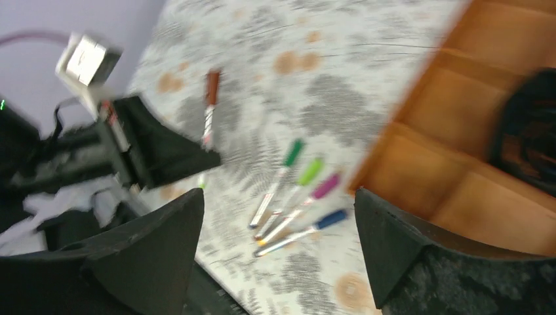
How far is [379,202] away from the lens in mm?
117

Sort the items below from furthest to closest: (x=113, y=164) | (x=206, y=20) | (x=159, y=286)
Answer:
(x=206, y=20) → (x=113, y=164) → (x=159, y=286)

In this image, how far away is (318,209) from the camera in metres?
0.36

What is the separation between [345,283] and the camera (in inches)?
13.07

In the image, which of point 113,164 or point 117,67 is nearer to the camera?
point 113,164

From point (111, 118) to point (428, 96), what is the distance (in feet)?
1.10

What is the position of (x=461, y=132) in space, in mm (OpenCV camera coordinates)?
(191, -30, 298)

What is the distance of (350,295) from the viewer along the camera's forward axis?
327 millimetres

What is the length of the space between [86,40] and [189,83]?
280 mm

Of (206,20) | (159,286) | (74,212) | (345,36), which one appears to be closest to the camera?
(159,286)

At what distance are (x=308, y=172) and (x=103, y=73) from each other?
0.25 meters

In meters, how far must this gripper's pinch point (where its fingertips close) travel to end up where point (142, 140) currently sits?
0.21

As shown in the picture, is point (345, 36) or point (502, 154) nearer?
point (502, 154)

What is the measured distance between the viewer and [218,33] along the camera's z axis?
1.708ft

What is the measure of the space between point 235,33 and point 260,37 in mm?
59

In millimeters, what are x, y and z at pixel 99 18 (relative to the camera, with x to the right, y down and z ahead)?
(-377, -297, 586)

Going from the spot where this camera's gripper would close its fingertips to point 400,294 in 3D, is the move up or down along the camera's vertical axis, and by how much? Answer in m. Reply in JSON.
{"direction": "down", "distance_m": 0.026}

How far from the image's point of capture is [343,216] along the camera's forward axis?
338 mm

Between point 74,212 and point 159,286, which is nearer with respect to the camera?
point 159,286

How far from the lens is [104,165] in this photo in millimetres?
288

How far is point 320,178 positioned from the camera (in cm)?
37.0

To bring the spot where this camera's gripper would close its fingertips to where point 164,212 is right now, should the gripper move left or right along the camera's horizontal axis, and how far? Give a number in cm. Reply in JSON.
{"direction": "left", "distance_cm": 4.2}

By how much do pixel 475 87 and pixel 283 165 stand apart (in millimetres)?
241

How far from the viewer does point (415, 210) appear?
306 millimetres

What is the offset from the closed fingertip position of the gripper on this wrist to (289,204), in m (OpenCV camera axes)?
(0.013, 0.041, 0.235)

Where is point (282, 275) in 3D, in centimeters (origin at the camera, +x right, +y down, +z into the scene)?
(0.3, 15.1, 37.3)

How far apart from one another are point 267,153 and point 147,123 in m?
0.18
